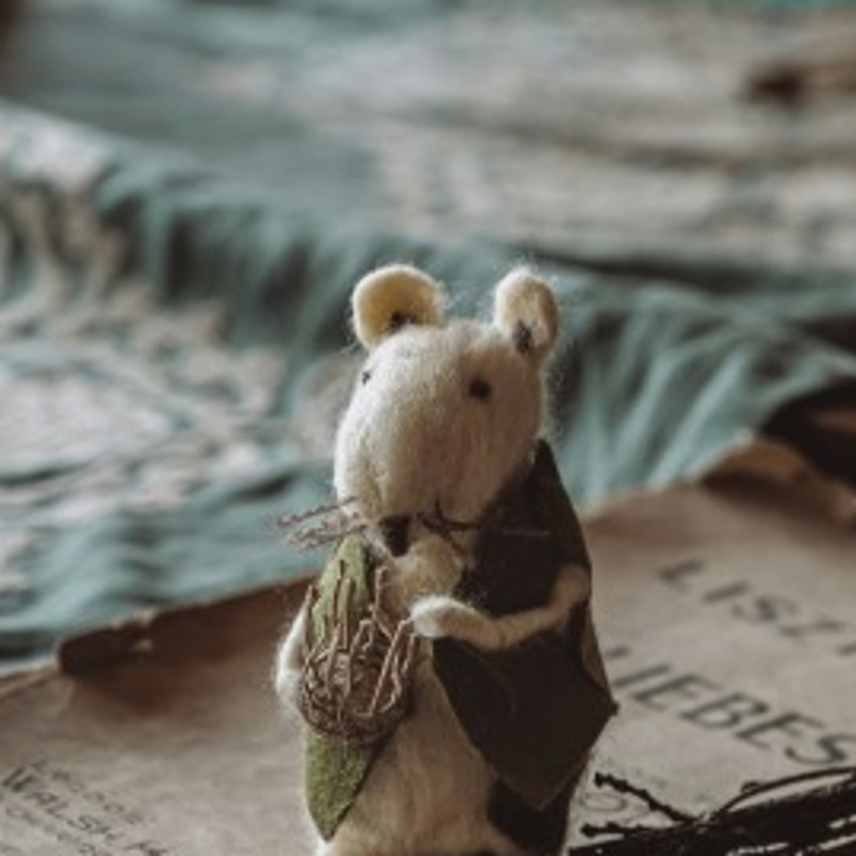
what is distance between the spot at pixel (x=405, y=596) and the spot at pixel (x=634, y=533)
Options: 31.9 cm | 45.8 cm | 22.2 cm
22.2 cm
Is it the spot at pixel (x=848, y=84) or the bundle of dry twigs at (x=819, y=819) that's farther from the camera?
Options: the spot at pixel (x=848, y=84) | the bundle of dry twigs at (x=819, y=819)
the spot at pixel (x=848, y=84)
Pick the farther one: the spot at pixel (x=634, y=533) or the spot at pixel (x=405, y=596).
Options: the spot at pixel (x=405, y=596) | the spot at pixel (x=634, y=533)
the spot at pixel (x=634, y=533)
